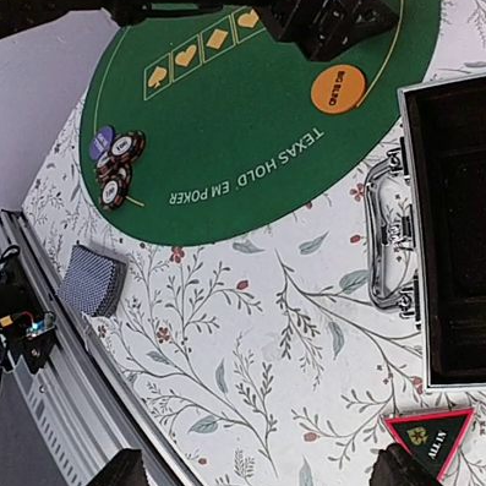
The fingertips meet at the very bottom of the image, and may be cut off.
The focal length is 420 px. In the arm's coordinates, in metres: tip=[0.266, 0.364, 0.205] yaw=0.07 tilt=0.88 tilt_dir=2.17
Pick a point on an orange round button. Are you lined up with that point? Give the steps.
Orange round button: pixel (340, 86)
Where the gripper would land if it went straight down: (412, 402)
Gap right in the image ≈ -0.023 m
Gap up in the image ≈ 0.251 m
Image right, in the arm's axes = (cos(yaw), sin(yaw)) = (cos(0.07), sin(0.07)) = (0.998, 0.070)
Image up, in the arm's axes = (-sin(yaw), cos(yaw)) = (-0.070, 0.998)
Move = gap right × image right + gap up × image up = -0.023 × (0.998, 0.070) + 0.251 × (-0.070, 0.998) = (-0.041, 0.249) m
New position = tip + move = (0.266, 0.364) + (-0.041, 0.249) = (0.225, 0.613) m
Length of the move = √((-0.041)² + 0.249²) = 0.252 m
Lined up (within 0.02 m)? 0.252 ≥ 0.02, so no
